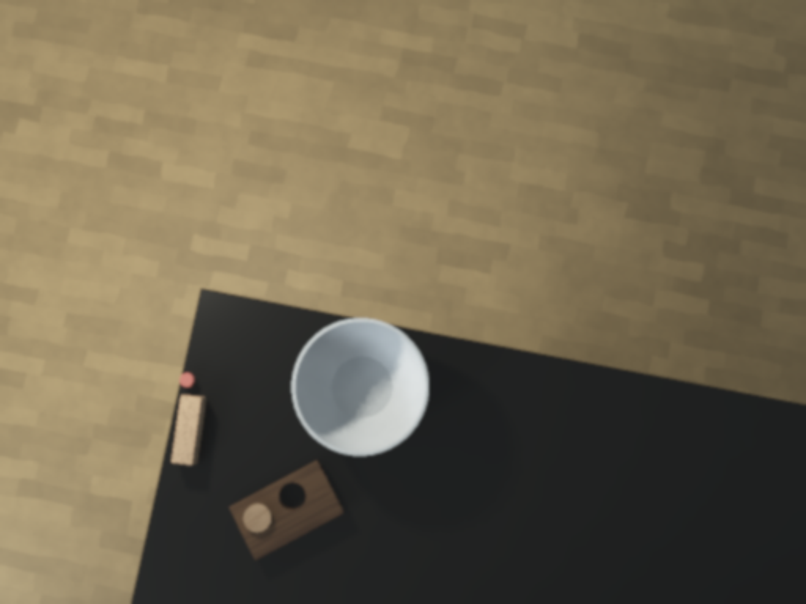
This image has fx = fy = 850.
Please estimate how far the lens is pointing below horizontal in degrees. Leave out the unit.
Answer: 83
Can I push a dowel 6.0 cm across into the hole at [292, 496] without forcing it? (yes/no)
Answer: No.
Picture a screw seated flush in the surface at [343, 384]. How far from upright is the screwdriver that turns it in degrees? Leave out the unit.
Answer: 0
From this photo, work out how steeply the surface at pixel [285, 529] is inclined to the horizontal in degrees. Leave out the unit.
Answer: 0
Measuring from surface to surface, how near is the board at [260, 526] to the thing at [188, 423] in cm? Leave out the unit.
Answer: 6.7
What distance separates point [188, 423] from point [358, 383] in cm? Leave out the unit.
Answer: 21.1
